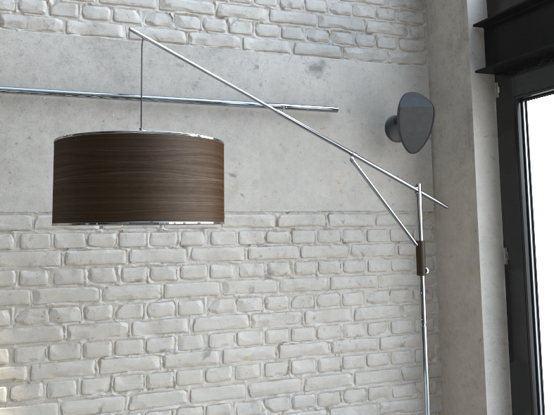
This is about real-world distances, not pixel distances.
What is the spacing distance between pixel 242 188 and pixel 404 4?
137cm

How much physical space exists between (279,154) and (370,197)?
0.54m

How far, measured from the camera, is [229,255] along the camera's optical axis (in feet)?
9.56

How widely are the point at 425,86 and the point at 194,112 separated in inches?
51.0

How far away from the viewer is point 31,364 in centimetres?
259

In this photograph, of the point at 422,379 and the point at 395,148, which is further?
the point at 395,148

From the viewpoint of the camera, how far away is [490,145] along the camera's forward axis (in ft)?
10.1

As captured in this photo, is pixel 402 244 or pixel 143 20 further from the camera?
pixel 402 244

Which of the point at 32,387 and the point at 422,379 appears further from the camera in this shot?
the point at 422,379

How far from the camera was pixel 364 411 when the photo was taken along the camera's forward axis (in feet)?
10.3

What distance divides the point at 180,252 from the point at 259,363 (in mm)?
640

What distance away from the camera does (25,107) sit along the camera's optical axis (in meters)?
2.60

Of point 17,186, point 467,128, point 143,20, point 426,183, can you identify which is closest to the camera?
point 17,186

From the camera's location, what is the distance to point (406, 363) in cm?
324

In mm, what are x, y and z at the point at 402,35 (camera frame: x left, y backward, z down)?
(-674, -3314, -925)

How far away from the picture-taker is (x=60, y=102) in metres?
2.65

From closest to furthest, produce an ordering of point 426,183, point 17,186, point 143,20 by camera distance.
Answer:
point 17,186
point 143,20
point 426,183

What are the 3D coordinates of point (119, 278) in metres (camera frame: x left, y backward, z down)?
(0.69, -2.73, 0.31)

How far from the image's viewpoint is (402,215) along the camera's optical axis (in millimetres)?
3262

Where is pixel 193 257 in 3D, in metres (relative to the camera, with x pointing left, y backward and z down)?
(0.38, -2.85, 0.22)

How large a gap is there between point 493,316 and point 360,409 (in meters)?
0.79

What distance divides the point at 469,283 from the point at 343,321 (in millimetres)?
638

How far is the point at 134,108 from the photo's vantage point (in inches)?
109
